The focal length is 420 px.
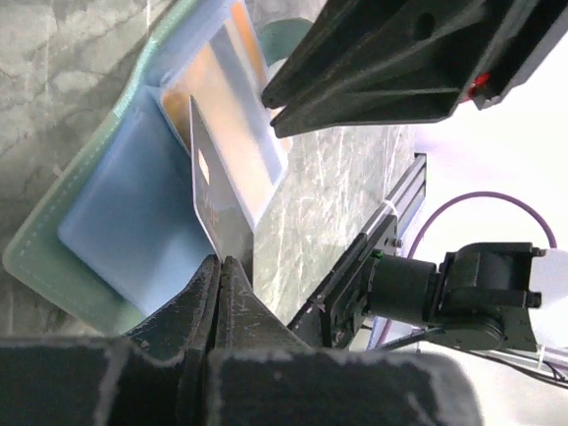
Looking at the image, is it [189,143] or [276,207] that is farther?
[276,207]

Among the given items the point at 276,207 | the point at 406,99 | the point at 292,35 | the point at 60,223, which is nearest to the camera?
the point at 60,223

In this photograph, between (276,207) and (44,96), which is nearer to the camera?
(44,96)

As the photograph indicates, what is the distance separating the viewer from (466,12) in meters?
0.137

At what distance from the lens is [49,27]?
0.125 metres

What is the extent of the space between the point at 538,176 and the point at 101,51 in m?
0.608

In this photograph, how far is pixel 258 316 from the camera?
9.1cm

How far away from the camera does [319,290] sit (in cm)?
35.7

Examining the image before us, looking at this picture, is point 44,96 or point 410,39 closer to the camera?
point 44,96

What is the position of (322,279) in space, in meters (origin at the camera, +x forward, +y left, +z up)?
(0.355, -0.031, -0.055)

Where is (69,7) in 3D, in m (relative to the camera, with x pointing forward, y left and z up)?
(0.131, 0.070, 0.067)

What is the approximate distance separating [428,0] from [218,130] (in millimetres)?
88

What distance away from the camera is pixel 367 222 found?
0.452 m

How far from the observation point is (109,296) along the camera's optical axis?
14.1 cm

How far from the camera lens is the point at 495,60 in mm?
178

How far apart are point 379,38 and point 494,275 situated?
0.269 metres

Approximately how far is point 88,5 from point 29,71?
3.3cm

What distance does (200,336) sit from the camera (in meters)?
0.079

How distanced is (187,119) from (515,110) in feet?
1.791

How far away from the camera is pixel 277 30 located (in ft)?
0.758

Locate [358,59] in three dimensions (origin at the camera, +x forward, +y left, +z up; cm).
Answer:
(16.7, -2.8, 5.9)

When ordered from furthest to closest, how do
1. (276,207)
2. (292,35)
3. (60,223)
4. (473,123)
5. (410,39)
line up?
(473,123), (276,207), (292,35), (410,39), (60,223)

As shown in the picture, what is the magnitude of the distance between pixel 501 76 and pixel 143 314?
172 mm
